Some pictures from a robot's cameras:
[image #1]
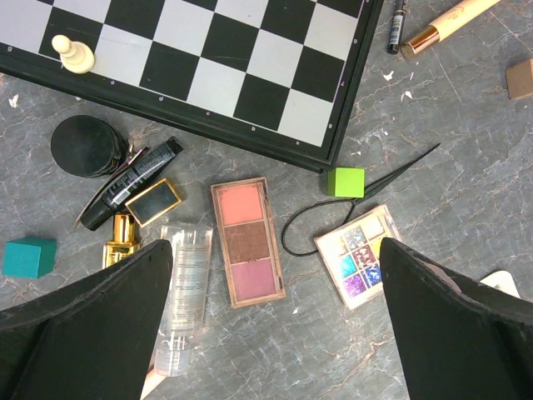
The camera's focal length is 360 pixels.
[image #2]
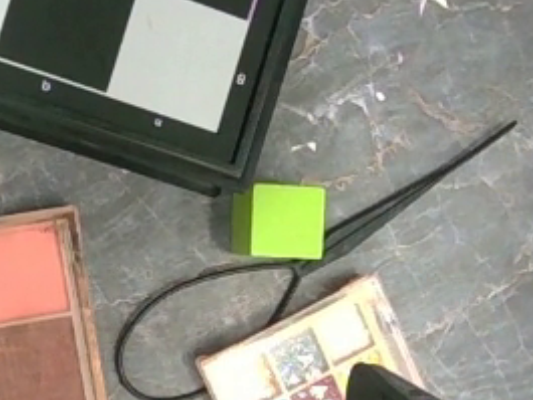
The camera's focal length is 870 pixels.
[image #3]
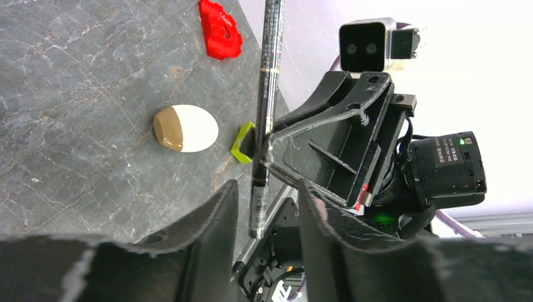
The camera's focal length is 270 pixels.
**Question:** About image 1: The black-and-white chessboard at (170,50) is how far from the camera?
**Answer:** ~26.6 cm

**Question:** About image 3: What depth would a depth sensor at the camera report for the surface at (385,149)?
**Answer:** ~19.5 cm

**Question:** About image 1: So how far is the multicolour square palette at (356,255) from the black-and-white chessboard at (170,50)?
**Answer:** ~22.5 cm

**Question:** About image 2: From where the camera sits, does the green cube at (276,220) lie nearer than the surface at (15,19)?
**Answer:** no

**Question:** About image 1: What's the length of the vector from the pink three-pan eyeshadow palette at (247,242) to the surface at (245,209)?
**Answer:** ~2.8 cm

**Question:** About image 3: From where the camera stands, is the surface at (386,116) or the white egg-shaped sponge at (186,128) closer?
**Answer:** the surface at (386,116)

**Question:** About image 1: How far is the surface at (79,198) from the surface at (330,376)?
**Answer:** ~26.7 cm

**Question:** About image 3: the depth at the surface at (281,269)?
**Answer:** ~45.4 cm

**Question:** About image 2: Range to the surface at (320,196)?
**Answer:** ~29.8 cm

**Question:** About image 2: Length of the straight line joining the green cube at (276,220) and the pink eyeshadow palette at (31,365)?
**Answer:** ~9.5 cm

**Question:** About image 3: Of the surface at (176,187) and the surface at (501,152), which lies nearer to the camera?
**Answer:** the surface at (176,187)

